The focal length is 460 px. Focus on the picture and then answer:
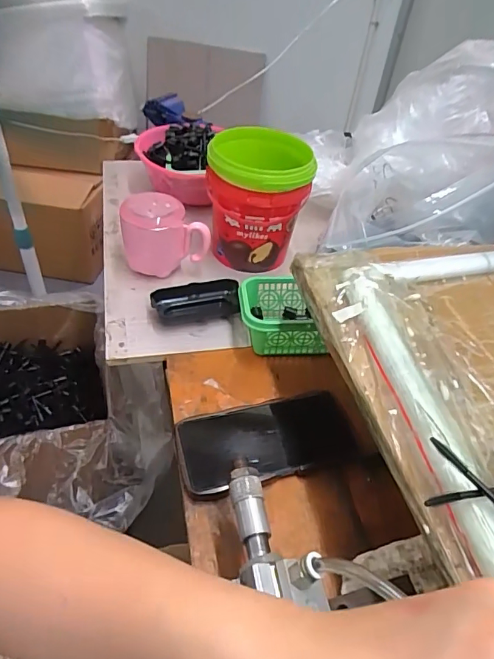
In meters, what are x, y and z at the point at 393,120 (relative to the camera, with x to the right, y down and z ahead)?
(0.215, -0.306, 0.665)

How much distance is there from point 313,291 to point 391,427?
0.146m

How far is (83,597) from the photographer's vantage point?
202 millimetres

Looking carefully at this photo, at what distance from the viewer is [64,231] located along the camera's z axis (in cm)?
159.3

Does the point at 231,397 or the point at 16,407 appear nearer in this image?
the point at 231,397

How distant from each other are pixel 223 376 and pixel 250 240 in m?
0.199

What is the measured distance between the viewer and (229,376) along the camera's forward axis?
49.2 centimetres

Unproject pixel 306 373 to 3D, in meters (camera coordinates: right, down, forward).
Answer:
(0.067, 0.049, 0.510)

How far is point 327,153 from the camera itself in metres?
0.707

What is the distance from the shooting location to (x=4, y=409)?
83.6 centimetres

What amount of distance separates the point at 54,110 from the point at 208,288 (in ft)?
4.810

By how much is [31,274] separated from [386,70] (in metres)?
1.454

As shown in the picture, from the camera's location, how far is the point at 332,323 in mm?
378

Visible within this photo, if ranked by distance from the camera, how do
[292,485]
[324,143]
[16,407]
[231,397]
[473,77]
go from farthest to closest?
[16,407] > [324,143] > [473,77] > [231,397] > [292,485]

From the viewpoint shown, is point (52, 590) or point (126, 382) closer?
point (52, 590)

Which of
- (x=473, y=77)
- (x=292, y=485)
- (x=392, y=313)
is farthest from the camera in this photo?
(x=473, y=77)

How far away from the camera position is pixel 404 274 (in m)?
0.412

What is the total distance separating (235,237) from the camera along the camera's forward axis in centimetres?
60.0

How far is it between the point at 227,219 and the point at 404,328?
30.5 centimetres

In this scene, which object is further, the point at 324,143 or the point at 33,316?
the point at 33,316

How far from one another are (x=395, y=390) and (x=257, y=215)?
320mm

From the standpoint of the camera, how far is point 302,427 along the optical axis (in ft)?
1.487

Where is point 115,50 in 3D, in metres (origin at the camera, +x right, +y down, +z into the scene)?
(-0.425, -0.900, 1.471)
